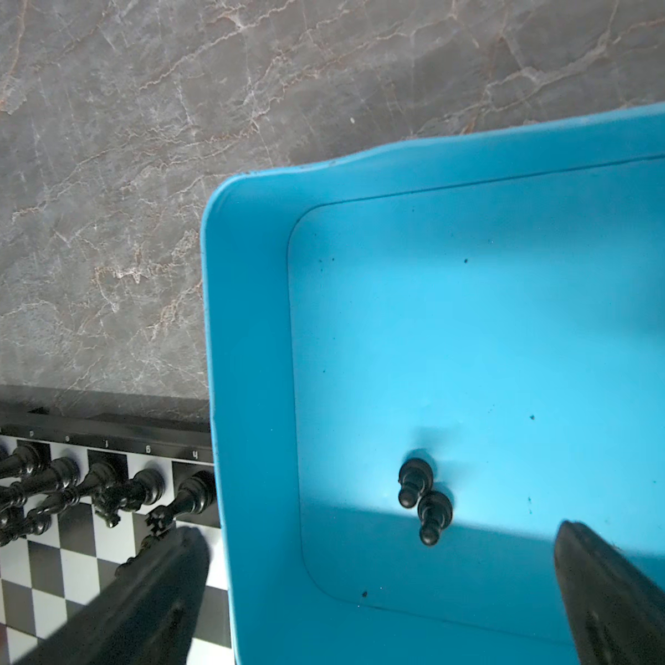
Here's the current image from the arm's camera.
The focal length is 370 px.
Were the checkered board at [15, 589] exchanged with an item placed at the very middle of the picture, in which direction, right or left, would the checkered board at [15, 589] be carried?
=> right
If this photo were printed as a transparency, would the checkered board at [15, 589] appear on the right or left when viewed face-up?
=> left
